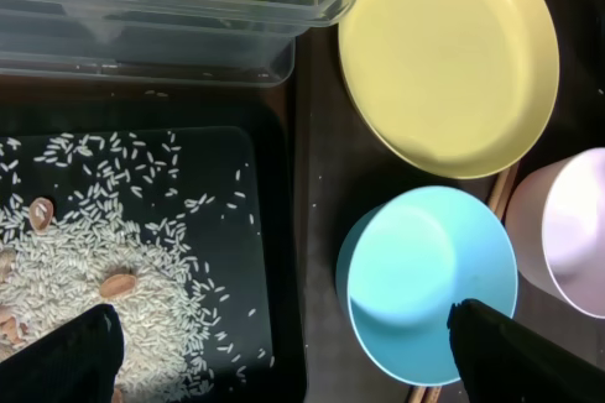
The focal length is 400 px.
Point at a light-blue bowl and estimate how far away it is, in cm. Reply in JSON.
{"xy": [426, 258], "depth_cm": 29.0}
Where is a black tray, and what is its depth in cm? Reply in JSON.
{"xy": [231, 139], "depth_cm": 25.8}
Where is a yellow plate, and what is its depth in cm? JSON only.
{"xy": [450, 58], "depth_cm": 30.5}
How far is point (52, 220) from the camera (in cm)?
22.7
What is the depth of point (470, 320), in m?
0.083
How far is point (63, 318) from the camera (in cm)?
22.4
